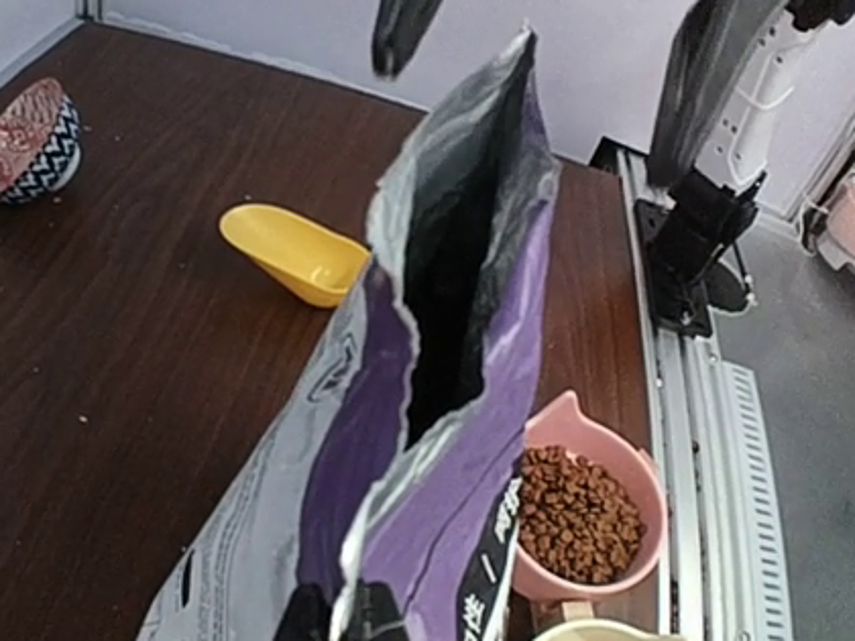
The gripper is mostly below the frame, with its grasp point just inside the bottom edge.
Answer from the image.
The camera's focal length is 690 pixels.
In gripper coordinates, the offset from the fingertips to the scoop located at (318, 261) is 1.7 centimeters to the left, 12.5 centimeters down and 40.5 centimeters forward.
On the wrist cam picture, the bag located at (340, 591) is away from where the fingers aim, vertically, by 1.2 centimeters up.
